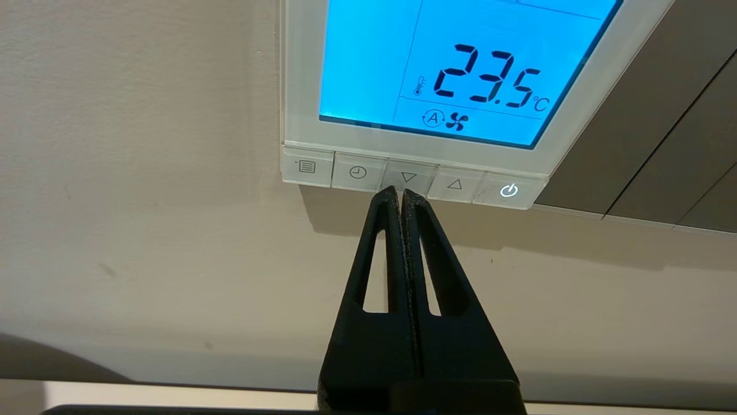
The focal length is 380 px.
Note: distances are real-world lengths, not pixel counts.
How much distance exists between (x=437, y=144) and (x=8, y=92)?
0.131 meters

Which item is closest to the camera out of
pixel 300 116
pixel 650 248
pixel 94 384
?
pixel 300 116

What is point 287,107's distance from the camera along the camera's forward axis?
0.099 metres

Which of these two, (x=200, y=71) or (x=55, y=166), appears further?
(x=55, y=166)

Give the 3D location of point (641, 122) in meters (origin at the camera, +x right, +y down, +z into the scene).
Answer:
(0.079, -0.026, 0.107)

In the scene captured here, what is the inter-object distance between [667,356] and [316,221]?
25.5 cm

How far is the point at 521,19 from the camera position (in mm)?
84

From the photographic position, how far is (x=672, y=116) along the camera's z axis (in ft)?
0.347

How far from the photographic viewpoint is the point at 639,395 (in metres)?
0.292

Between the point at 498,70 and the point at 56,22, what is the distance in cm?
11.7

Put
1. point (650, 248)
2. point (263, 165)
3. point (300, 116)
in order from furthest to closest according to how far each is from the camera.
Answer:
point (650, 248) > point (263, 165) > point (300, 116)

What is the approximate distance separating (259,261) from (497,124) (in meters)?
0.120

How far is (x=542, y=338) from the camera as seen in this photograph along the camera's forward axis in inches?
8.87

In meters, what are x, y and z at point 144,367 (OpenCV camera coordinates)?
(-0.160, 0.110, 0.264)

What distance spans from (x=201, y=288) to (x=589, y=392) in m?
0.292

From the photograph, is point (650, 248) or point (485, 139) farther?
point (650, 248)

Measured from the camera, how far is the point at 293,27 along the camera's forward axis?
0.085 m

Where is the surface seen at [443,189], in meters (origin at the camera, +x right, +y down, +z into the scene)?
(0.024, -0.007, 0.120)

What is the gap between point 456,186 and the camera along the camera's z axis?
12.0 centimetres

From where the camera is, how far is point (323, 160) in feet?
0.365

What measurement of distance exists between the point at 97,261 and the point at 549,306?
0.747 feet

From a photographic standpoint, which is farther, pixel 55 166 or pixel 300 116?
pixel 55 166

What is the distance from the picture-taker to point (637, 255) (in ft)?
0.550
